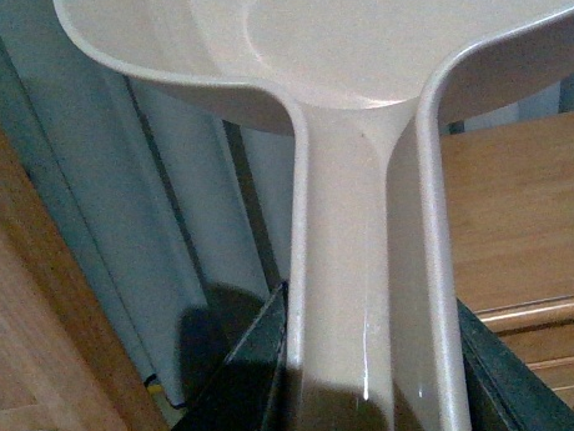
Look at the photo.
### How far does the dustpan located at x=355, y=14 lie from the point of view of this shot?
Approx. 18.0cm.

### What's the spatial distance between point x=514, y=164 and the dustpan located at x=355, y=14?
Approx. 59.2cm.

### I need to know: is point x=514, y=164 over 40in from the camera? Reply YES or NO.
NO.

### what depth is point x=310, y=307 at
Approx. 8.3cm.

